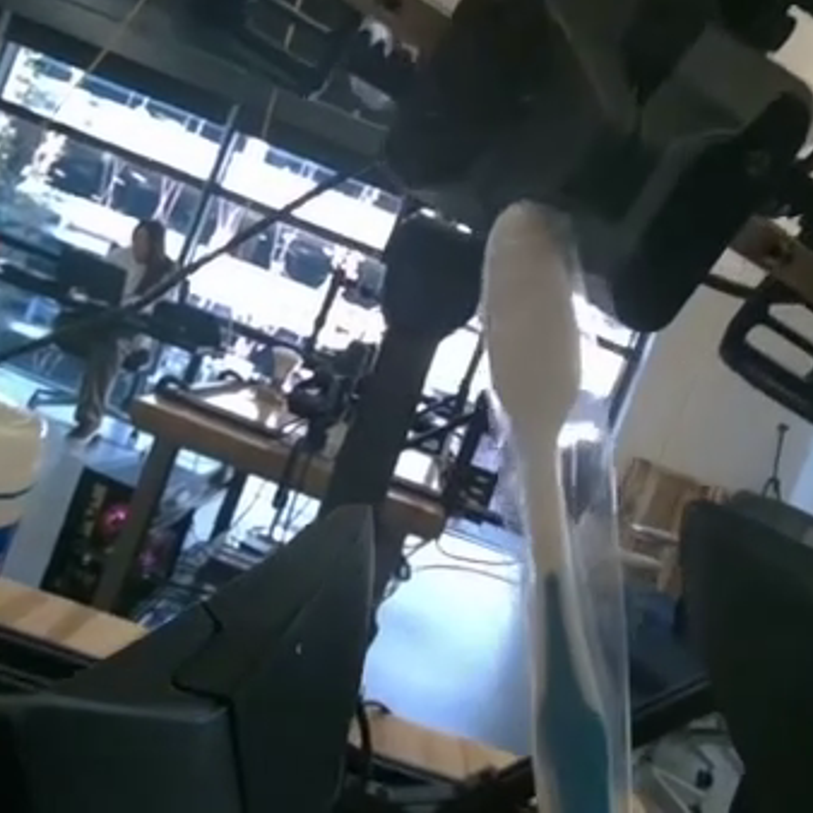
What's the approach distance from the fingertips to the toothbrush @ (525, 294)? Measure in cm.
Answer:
2.2 centimeters.
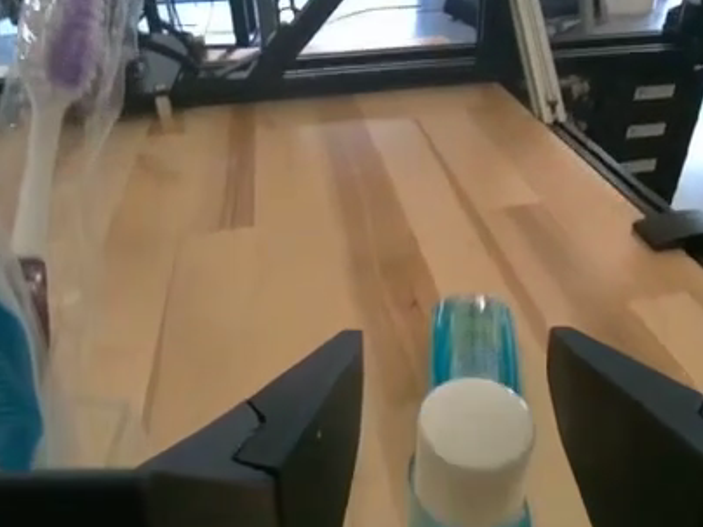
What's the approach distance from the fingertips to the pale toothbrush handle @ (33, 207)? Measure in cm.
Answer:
2.1 centimeters.
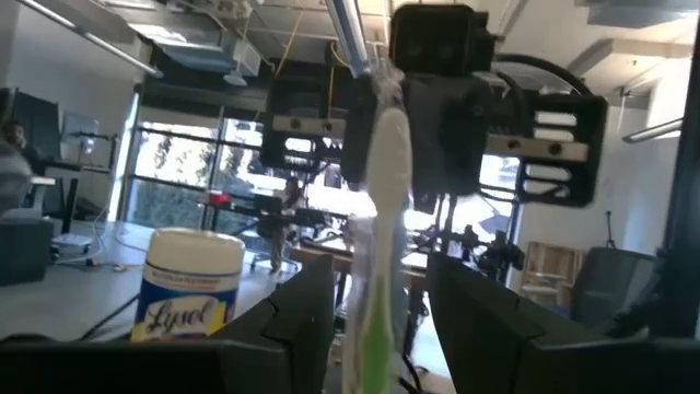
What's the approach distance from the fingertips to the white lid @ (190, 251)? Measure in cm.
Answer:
23.8 centimeters.
